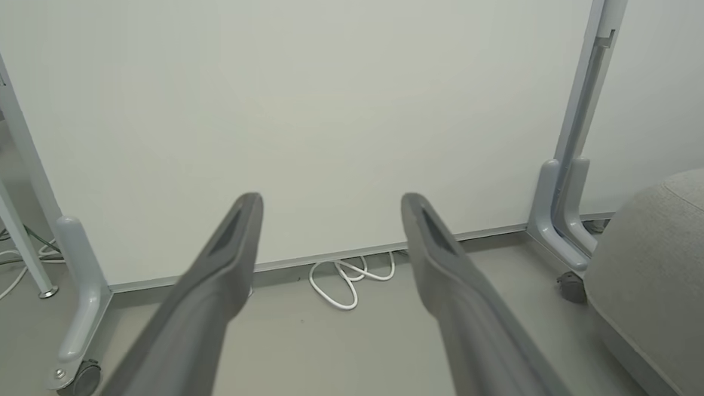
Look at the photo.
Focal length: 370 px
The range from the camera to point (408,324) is 73 cm.
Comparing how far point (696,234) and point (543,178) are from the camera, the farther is point (543,178).
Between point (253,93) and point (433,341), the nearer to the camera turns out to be point (253,93).
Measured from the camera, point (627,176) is 87 cm away.
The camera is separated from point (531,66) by 67 cm.
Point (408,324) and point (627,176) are 64 cm apart.
